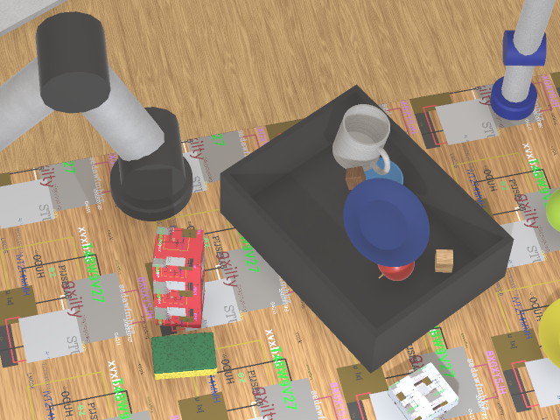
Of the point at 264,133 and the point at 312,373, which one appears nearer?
the point at 312,373

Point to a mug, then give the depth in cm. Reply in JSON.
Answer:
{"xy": [362, 139], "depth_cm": 332.5}

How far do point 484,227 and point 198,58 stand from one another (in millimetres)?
1286

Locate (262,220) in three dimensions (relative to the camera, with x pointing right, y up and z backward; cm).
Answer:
(-3.0, -1.7, -320.5)

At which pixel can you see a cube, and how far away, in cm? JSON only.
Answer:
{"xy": [444, 261], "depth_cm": 326.8}

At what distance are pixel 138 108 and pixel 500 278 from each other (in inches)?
26.73

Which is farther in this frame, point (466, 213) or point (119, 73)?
point (119, 73)

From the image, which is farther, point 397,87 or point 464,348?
point 397,87

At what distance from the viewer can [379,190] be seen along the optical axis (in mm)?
3228

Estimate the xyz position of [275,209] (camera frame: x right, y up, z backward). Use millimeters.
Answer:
(-8, 1, -3348)

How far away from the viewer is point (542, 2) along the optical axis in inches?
123.64

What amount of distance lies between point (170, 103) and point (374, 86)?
1.498 feet

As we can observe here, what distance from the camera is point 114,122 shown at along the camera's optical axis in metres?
3.12

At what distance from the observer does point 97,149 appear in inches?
165.45

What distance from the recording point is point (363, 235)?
3.19 metres

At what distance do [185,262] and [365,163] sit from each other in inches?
15.58

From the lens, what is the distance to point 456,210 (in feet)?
10.76

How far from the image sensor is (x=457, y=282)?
3153mm

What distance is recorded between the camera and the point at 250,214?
3234 millimetres
